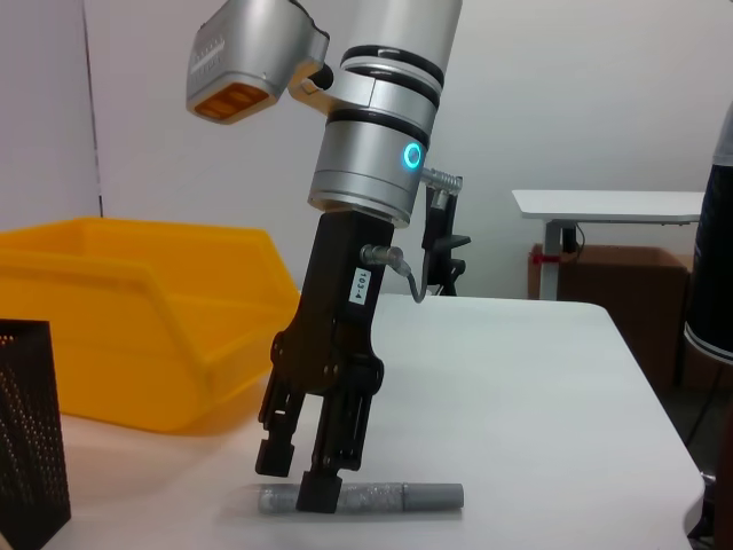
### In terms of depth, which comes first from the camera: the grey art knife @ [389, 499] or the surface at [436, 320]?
grey art knife @ [389, 499]

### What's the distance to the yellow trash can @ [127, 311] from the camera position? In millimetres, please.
442

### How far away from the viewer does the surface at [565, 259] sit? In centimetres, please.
229.2

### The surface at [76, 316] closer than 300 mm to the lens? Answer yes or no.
no

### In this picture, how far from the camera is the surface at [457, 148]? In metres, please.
2.678

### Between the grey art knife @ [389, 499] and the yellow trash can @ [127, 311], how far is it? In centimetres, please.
20.1

